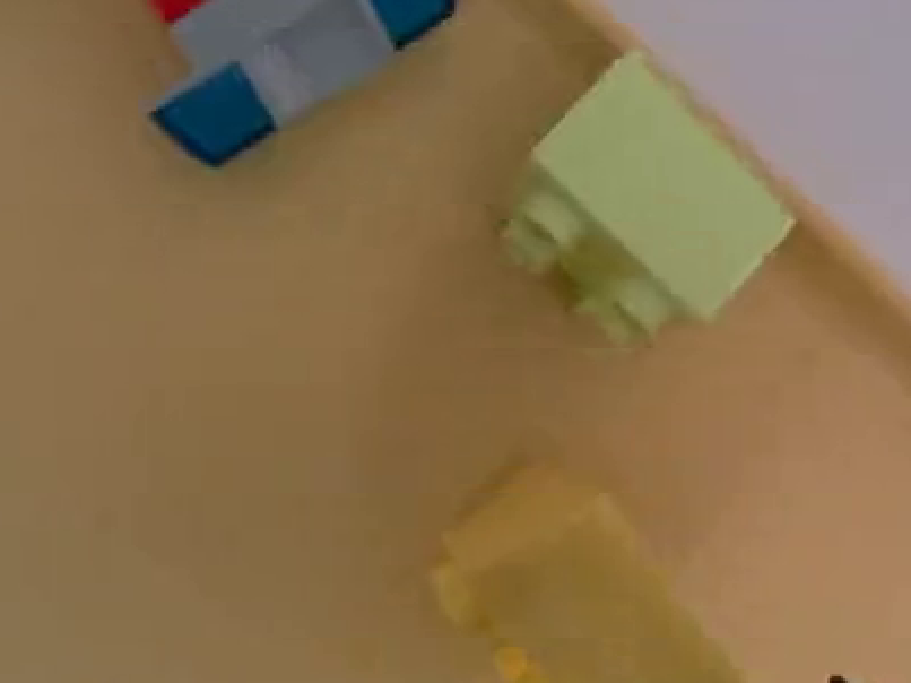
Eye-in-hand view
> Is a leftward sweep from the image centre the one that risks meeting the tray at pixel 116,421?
Yes.
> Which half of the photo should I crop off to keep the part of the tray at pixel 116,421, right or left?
Right.
